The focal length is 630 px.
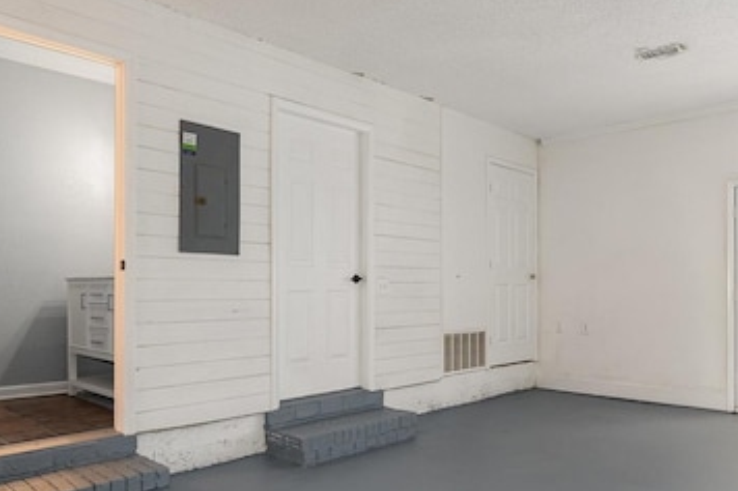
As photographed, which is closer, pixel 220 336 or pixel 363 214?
pixel 220 336

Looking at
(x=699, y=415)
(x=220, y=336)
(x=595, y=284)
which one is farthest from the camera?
(x=595, y=284)

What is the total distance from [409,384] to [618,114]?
10.3 feet

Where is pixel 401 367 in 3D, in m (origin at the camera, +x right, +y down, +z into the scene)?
(0.29, 1.02, 5.20)

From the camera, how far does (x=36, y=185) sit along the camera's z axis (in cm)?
583

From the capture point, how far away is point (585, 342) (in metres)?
6.18

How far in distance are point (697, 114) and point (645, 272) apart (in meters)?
1.52

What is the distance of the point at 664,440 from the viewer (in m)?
4.26

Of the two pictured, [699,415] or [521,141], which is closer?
[699,415]

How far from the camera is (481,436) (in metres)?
4.57

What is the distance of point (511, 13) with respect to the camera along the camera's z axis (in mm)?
3728

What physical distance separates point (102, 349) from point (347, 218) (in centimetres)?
208

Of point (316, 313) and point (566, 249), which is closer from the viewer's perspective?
point (316, 313)

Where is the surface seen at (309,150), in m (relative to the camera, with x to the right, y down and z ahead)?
(-0.41, -0.70, 4.76)

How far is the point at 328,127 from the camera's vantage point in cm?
490

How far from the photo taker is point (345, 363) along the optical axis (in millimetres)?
4888

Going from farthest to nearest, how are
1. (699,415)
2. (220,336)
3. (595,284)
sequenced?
(595,284) > (699,415) > (220,336)

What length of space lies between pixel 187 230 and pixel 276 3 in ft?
4.74

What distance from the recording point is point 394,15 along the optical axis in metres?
3.88

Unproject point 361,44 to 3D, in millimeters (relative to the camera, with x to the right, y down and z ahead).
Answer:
(-25, -1369, 4382)

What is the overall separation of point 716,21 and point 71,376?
5580mm

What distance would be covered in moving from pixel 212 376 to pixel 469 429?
1.98m

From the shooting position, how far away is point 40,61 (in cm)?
576
